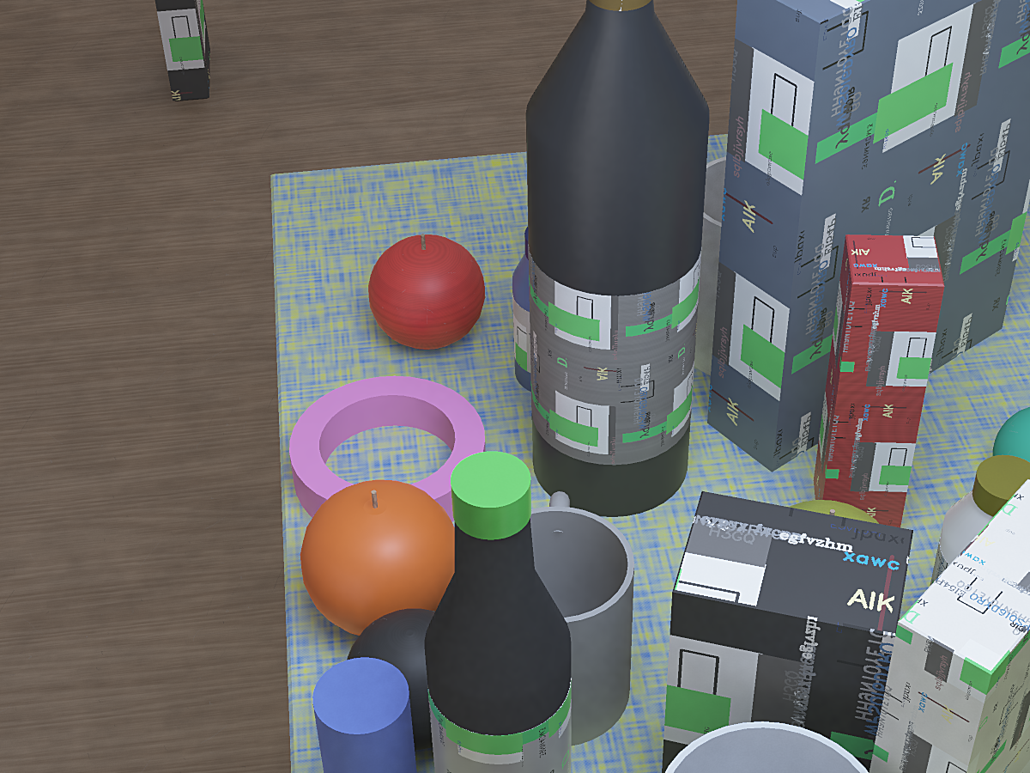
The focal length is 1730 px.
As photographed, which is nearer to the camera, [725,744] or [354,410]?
[725,744]

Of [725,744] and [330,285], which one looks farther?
[330,285]

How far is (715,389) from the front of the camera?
3.217ft

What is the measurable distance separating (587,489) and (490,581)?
28.3 cm

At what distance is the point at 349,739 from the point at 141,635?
3.347 ft

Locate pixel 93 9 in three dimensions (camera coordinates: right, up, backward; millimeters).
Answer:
(-645, 578, -2647)

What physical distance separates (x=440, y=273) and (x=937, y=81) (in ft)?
1.012

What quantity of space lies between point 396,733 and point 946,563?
0.277 metres

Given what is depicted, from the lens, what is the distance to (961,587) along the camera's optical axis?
0.648 m

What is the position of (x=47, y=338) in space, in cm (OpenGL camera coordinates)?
(-55.6, 5.7, -205.5)

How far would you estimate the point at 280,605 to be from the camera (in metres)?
1.732

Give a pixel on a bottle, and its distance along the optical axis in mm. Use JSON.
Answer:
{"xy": [497, 636], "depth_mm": 673}

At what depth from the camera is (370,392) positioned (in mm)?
994

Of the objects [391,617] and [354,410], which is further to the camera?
[354,410]

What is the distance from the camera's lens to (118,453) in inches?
74.97

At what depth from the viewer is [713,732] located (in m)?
0.698

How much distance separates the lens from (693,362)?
91.6cm

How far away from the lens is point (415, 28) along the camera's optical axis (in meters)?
2.581
